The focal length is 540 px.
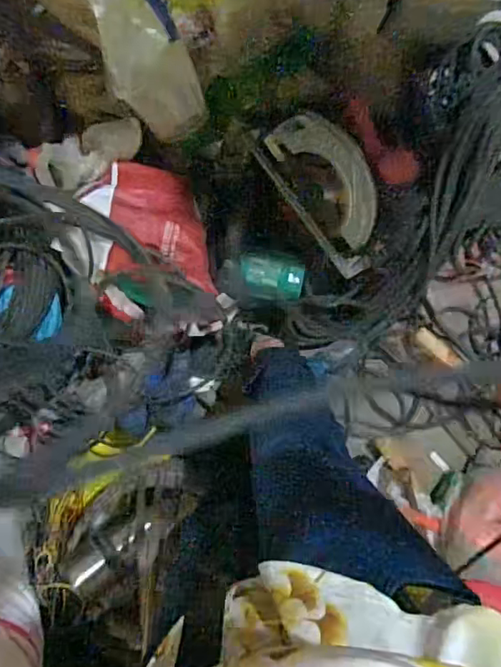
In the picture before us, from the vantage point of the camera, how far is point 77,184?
88.5 centimetres

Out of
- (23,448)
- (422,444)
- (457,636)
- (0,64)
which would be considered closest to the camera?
(457,636)

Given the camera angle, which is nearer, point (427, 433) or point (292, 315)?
point (292, 315)

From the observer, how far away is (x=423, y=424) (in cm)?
112.8

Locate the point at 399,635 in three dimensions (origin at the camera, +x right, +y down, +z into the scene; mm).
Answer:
(90, 184, 343)

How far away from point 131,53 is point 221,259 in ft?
1.145

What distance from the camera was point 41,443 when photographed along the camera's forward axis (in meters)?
0.980

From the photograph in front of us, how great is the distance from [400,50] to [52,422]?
911 mm

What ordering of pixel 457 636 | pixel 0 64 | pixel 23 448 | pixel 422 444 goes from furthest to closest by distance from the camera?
pixel 422 444, pixel 23 448, pixel 0 64, pixel 457 636

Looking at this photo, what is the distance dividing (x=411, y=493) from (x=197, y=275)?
642mm

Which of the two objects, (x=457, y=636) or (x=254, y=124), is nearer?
(x=457, y=636)

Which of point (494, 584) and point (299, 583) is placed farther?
point (494, 584)

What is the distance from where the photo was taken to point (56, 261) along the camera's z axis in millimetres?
940

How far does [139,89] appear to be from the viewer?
709mm

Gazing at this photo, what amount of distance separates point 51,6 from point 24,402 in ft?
2.176

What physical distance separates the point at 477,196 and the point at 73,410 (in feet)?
2.862

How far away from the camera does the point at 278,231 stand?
930mm

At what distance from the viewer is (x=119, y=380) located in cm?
92.5

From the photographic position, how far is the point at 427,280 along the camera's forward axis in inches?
43.18

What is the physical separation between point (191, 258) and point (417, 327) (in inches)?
20.68

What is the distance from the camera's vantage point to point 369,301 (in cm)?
105.5

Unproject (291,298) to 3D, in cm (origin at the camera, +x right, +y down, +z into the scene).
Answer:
(7.3, -6.5, 98.3)

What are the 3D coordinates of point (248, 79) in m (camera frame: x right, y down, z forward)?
(-0.005, -0.396, 0.829)
